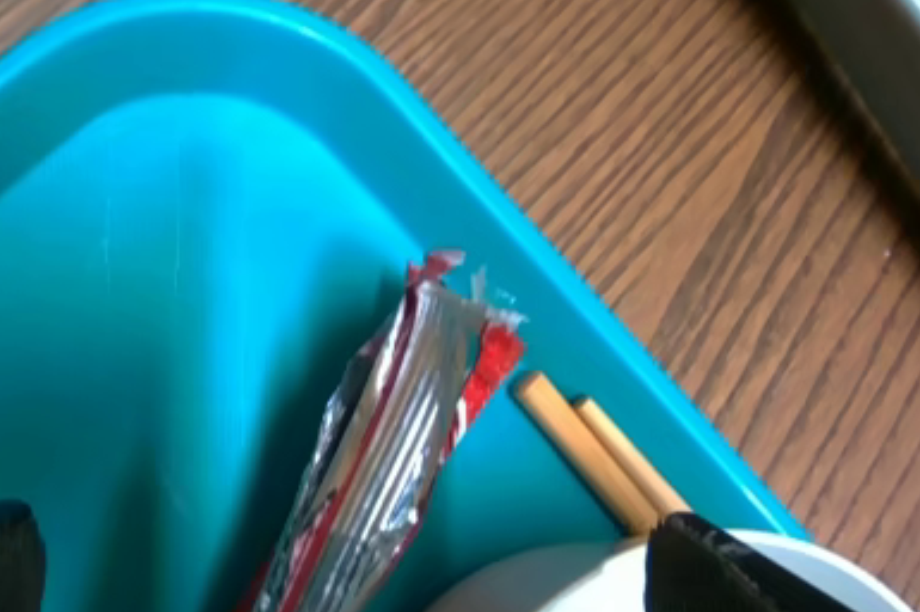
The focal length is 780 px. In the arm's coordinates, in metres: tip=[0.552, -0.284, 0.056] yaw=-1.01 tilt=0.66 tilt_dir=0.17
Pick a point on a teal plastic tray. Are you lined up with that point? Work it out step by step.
Teal plastic tray: pixel (51, 316)
Where the gripper would land if lowered straight down: (317, 524)
Offset right in the image ≈ -0.040 m
Offset up in the image ≈ 0.031 m
Image right, in the arm's axes = (cos(yaw), sin(yaw)) = (cos(-1.01), sin(-1.01)) = (0.532, -0.847)
Image up, in the arm's axes = (-sin(yaw), cos(yaw)) = (0.847, 0.532)
Move = offset right · image right + offset up · image up = -0.040 · (0.532, -0.847) + 0.031 · (0.847, 0.532) = (0.005, 0.050) m
Target = tip + move = (0.552, -0.284) + (0.005, 0.050) = (0.557, -0.234) m
Distance to move = √(0.005² + 0.050²) = 0.050 m
Lined up (within 0.02 m)? 0.050 ≥ 0.02, so no
